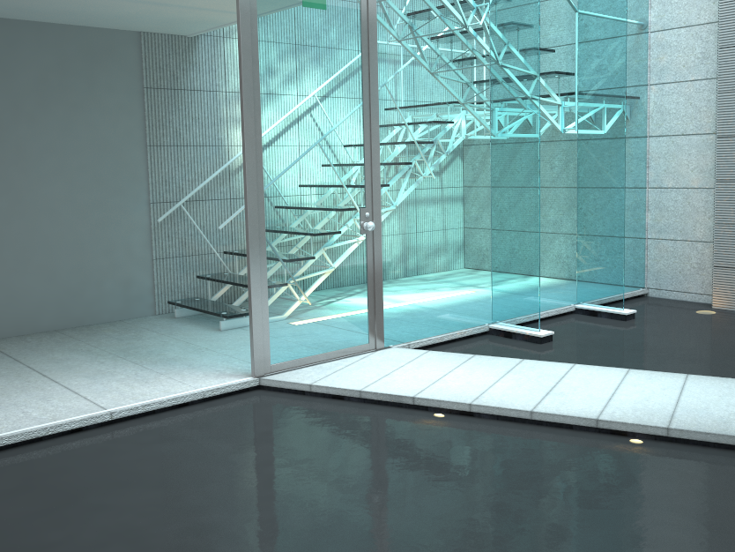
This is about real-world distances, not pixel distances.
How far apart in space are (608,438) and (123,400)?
212cm

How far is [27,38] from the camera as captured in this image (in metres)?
4.93

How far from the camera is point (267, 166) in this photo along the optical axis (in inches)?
152

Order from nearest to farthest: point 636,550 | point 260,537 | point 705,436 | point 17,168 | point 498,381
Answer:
point 636,550 → point 260,537 → point 705,436 → point 498,381 → point 17,168

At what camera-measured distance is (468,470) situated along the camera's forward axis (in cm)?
283

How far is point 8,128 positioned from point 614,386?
12.8ft

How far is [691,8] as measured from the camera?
5727 millimetres

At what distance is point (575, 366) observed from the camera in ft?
13.0

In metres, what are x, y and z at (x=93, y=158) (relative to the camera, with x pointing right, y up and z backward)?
(-1.85, 0.80, -5.28)

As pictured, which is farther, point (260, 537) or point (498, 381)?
point (498, 381)

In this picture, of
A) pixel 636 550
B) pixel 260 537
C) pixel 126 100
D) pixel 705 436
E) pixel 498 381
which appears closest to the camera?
pixel 636 550

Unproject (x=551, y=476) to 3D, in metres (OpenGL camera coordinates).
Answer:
(0.64, -0.70, -2.75)

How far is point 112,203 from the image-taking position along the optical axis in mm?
5397

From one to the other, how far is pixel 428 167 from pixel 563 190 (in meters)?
1.34

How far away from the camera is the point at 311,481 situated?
2.78 meters

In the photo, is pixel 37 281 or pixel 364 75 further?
pixel 37 281

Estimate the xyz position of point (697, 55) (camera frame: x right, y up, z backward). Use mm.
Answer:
(2460, 1645, -5735)

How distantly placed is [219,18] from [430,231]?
1.97m

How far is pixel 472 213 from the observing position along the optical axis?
4.86 m

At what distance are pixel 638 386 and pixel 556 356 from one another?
2.78ft

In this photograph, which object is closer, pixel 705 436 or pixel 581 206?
pixel 705 436

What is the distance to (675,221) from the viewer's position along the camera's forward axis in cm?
602

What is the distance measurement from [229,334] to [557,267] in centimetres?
231
